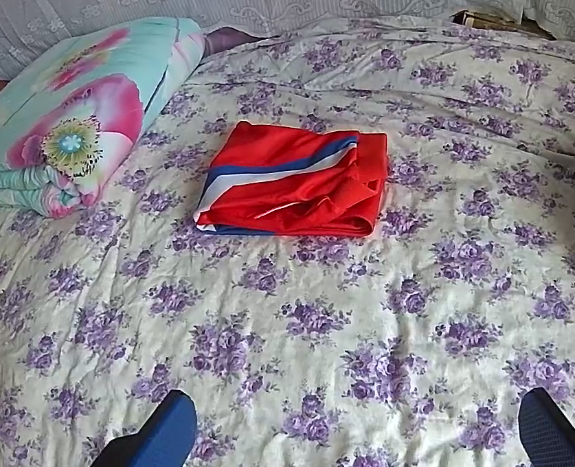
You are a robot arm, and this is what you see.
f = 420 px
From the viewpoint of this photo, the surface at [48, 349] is 41.7 cm away.
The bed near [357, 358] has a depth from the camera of 37.5 cm.
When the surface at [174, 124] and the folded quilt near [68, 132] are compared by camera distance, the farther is the surface at [174, 124].
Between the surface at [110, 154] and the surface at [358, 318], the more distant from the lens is the surface at [110, 154].
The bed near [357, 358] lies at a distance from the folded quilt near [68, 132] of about 48.1 cm.
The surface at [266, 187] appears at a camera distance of 49.2 cm.
